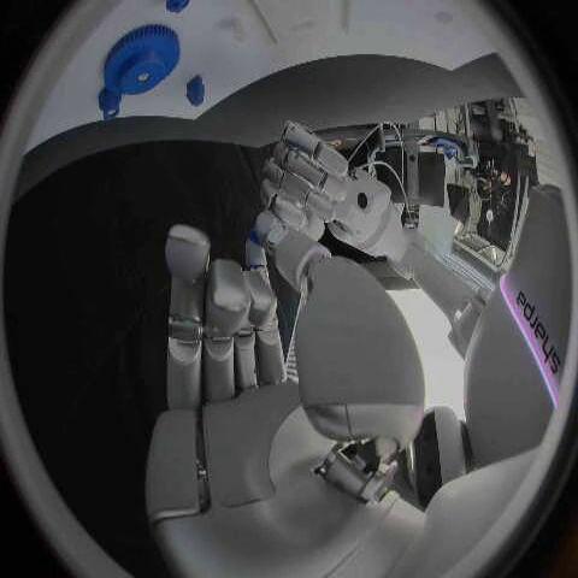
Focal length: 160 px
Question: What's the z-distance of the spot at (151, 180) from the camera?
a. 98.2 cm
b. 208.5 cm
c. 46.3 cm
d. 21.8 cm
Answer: c.

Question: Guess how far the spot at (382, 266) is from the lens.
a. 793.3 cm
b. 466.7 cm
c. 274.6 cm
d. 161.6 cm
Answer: c.

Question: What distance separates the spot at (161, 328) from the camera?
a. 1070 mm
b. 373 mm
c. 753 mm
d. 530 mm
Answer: d.

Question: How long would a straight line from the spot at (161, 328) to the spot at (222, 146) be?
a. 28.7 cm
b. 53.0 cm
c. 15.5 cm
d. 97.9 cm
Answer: d.

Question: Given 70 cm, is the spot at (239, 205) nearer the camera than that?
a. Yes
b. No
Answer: b.

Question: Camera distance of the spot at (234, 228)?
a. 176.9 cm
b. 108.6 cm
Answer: b.

